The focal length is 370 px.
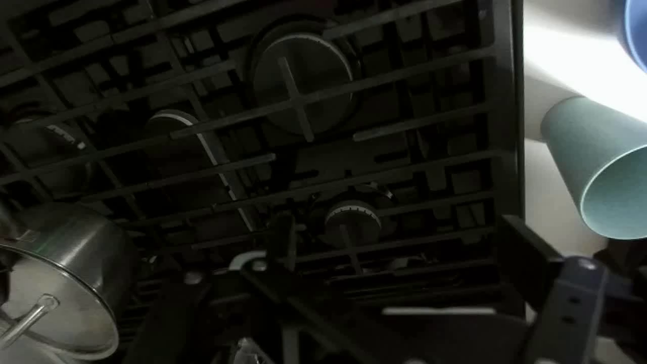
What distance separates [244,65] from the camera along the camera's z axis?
0.376 m

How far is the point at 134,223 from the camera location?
0.486 metres

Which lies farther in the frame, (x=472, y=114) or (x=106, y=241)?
(x=106, y=241)

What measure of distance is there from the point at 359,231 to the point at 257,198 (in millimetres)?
146

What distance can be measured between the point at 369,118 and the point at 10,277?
0.443 meters

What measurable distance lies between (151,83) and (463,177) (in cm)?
35.7

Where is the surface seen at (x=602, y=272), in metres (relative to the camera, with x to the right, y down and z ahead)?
(0.083, 0.027, 0.111)

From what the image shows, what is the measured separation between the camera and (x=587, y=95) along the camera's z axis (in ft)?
1.188

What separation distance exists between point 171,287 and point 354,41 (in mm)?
307

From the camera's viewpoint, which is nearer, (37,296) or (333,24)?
(333,24)

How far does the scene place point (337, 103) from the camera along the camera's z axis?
385 millimetres

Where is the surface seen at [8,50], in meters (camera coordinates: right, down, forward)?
(-0.333, -0.140, 0.390)

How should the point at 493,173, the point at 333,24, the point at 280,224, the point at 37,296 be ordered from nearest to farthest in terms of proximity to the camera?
the point at 280,224
the point at 333,24
the point at 493,173
the point at 37,296

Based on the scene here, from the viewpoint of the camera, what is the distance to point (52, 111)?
430 millimetres

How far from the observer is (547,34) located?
0.335 meters

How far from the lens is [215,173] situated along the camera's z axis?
426 mm

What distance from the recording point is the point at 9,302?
448mm

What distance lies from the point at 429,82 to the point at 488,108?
0.063 metres

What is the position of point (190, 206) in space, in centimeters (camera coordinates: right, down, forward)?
(-18.1, 3.0, 49.6)

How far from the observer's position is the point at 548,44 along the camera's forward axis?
13.39 inches

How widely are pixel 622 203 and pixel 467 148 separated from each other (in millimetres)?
146

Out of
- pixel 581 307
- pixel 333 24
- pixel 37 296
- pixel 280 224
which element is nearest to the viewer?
pixel 581 307

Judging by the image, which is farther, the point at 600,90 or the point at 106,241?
the point at 106,241
